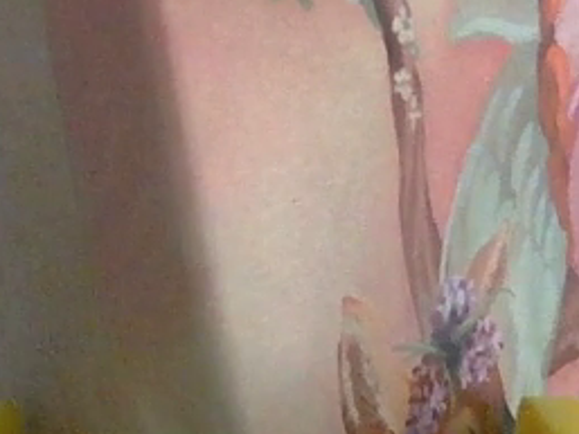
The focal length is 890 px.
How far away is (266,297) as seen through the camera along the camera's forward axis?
72 mm

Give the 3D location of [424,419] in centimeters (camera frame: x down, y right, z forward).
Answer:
(1.9, 1.3, 8.7)

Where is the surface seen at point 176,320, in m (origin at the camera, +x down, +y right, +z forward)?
(0.008, -0.009, 0.069)

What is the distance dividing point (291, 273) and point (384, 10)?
26 mm

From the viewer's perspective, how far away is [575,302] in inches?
4.26

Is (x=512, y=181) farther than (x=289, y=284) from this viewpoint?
Yes

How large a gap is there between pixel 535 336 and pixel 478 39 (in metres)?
0.034

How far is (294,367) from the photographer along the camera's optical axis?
7.4cm

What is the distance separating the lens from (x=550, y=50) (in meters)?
0.102

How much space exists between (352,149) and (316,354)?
0.059 feet

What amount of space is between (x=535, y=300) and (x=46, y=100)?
0.058m

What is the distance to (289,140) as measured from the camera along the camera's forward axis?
0.240 feet

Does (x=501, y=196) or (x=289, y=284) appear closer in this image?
(x=289, y=284)

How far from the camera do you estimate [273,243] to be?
7.2cm

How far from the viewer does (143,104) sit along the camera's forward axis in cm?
6.6

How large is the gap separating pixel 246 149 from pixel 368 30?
0.060 feet

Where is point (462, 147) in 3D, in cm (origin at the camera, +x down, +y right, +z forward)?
(-0.7, 1.7, 9.0)

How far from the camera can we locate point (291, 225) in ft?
0.241

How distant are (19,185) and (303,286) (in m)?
0.028

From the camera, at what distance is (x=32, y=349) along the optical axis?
0.281 ft
